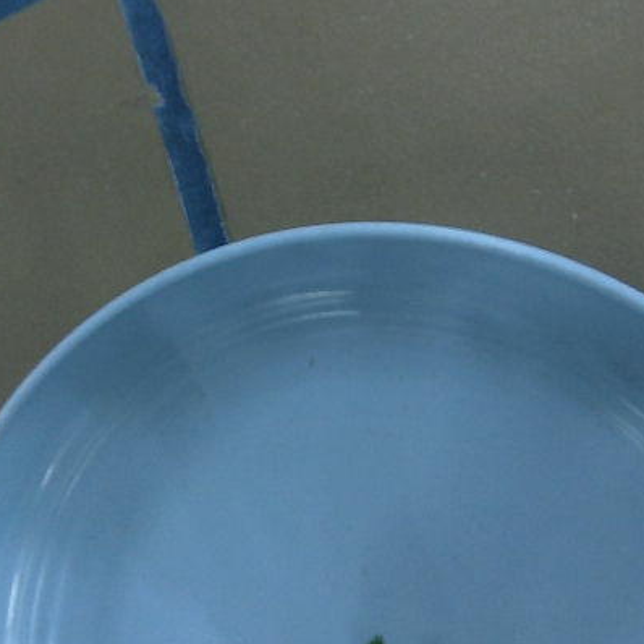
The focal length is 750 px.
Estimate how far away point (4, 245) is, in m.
0.20
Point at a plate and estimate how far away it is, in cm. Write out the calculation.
Location: (432, 437)
Edge pixels: (374, 224), (374, 633)
Size in the image = 633 - 224 = 409 px
True size: about 9.0 cm
Depth = focal length * true size / size in the image = 750 * 9.0 / 409 = 16.5 cm
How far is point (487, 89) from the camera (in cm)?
17.0
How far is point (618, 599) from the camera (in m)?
0.15
